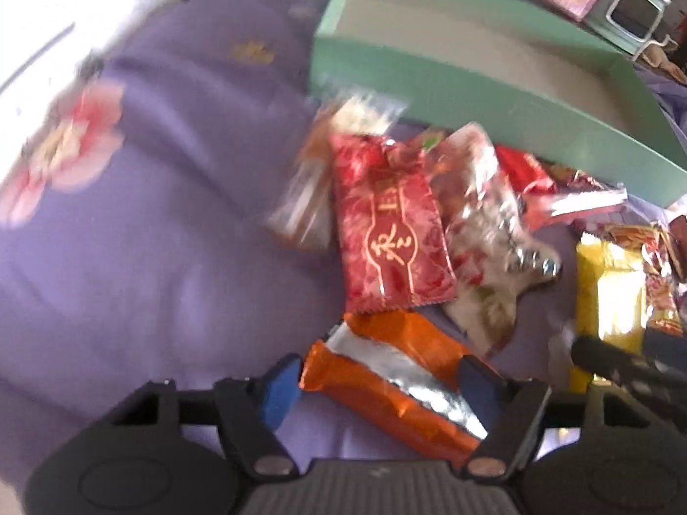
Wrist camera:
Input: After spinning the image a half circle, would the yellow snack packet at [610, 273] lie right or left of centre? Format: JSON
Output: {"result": "left"}
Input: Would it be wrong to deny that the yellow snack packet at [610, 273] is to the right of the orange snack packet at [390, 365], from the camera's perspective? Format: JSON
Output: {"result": "yes"}
